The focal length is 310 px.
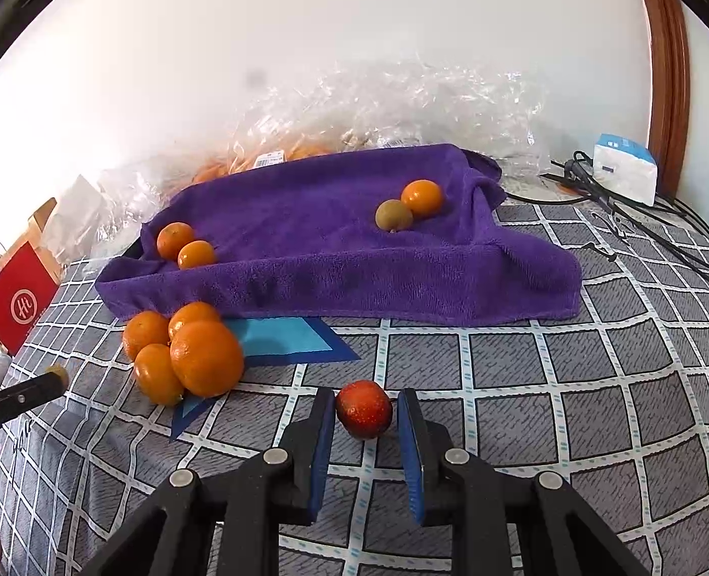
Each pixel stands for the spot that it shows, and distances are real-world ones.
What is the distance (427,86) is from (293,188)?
219mm

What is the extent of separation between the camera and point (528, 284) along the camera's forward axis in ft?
0.49

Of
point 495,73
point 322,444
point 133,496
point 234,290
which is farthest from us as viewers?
point 495,73

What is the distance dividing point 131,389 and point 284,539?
0.474 ft

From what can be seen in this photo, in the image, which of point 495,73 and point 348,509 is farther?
point 495,73

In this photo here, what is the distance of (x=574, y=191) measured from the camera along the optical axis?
0.28 meters

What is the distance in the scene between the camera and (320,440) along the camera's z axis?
0.08m

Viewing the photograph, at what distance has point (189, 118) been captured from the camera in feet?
1.51

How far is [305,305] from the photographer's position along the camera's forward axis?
0.592 ft

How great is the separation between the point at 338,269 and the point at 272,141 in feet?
1.11

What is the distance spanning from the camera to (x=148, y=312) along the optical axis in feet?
0.59

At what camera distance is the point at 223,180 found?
350 mm

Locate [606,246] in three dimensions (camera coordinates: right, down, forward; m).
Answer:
(0.191, -0.038, 0.180)

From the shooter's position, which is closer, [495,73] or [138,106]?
[495,73]

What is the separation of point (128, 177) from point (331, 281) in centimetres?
46.2

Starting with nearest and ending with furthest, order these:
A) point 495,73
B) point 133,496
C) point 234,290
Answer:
point 133,496, point 234,290, point 495,73

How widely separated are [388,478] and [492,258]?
0.379 feet

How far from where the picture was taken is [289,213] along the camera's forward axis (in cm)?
29.6

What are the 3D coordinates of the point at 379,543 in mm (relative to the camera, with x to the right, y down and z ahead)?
(8, 93, 86)

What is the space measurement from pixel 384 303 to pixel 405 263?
26 mm

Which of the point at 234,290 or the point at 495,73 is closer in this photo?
the point at 234,290

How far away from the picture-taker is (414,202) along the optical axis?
23.2cm

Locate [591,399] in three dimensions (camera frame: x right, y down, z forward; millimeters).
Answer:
(112, 49, 108)
